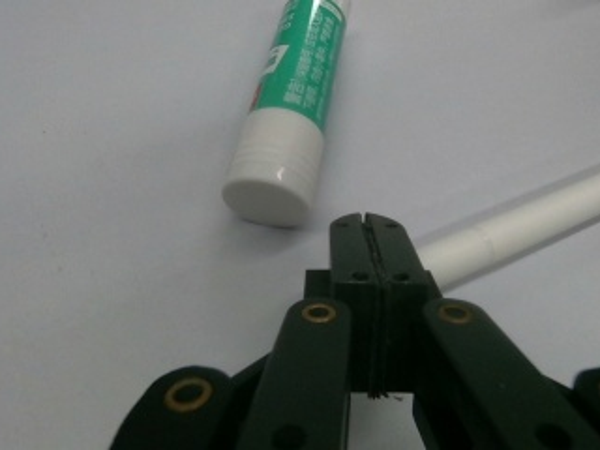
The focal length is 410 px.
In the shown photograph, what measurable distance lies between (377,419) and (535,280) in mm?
67

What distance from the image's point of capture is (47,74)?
0.155 m

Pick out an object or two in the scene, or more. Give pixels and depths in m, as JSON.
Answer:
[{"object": "white pen", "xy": [580, 201], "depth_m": 0.128}]

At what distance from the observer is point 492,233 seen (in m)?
0.119

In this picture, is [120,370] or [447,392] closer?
[447,392]

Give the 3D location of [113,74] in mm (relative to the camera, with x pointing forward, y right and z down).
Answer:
(157, -70, -57)

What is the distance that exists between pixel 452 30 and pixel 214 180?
12.8 centimetres

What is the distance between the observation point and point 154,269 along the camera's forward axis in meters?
0.122

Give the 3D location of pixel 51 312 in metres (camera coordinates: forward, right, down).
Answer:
(0.115, -0.068, 0.024)

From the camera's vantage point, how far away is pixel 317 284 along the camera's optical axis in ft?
0.278

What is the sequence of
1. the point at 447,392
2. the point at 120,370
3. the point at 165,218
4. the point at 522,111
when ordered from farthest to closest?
the point at 522,111
the point at 165,218
the point at 120,370
the point at 447,392

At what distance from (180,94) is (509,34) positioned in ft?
0.481

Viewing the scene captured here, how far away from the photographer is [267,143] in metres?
0.114

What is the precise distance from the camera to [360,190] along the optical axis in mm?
138

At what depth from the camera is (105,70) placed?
0.516 ft

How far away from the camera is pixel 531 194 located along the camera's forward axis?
0.459 feet

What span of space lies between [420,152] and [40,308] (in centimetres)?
12.9

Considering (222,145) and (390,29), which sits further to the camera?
(390,29)
